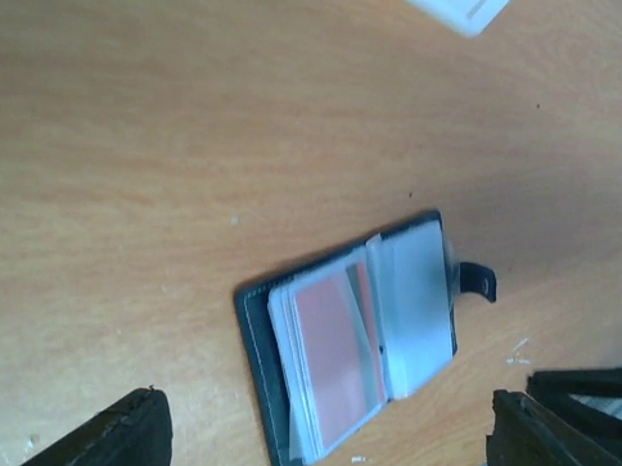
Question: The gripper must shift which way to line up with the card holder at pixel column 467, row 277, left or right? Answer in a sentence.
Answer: Relative to my fingers, the card holder at pixel column 467, row 277 is on my right.

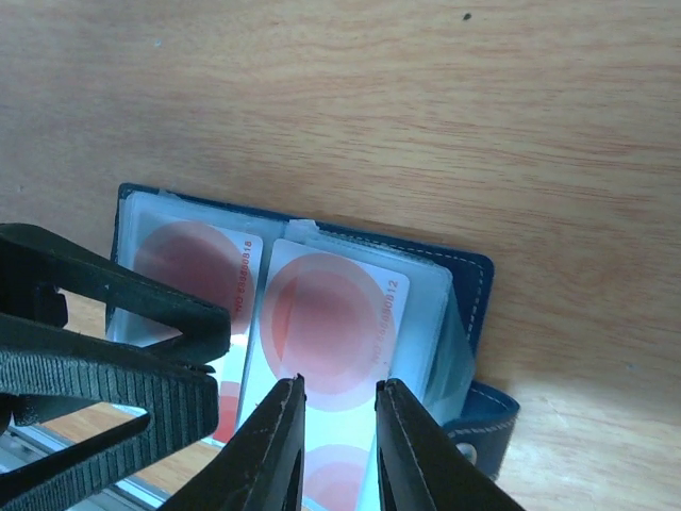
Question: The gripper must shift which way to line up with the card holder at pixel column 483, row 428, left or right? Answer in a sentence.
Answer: Relative to my fingers, the card holder at pixel column 483, row 428 is on my right.

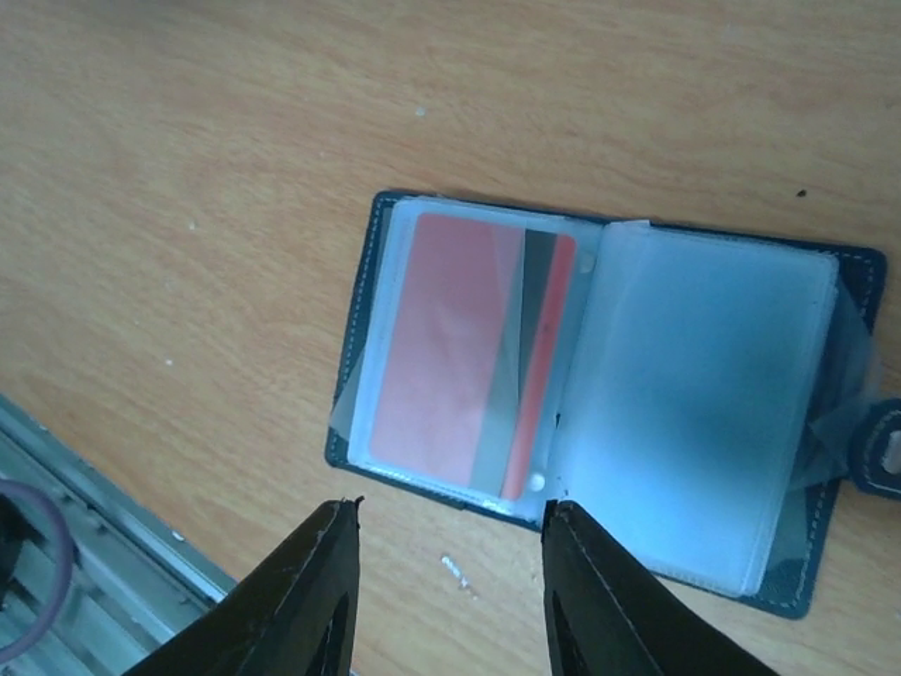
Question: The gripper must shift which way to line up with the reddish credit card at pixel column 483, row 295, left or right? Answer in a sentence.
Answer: Relative to my fingers, the reddish credit card at pixel column 483, row 295 is on my right.

